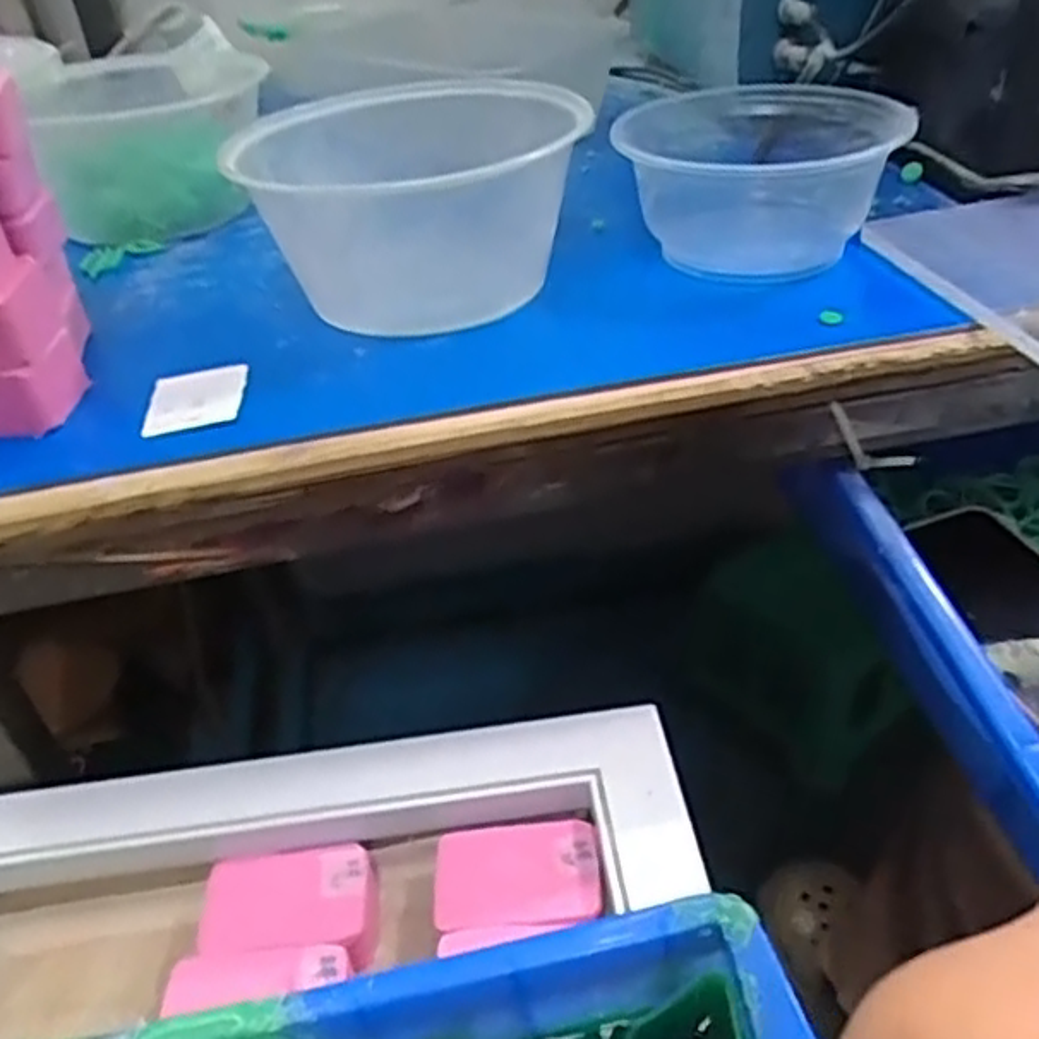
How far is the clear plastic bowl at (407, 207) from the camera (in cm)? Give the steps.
Opposite edges: (220, 170), (595, 115)
True span ≈ 18.3 cm
Span in pixels = √((595 − 220)² + (170 − 115)²) = 379 px
Focal length ≈ 960 px
Depth = focal length × true span ÷ span in pixels = 960 × 18.3 ÷ 379 = 46.4 cm
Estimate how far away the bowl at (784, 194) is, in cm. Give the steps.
Opposite edges: (610, 135), (915, 135)
True span ≈ 15.3 cm
Span in pixels = 915 − 610 = 305 px
Depth = focal length × true span ÷ span in pixels = 960 × 15.3 ÷ 305 = 48.2 cm
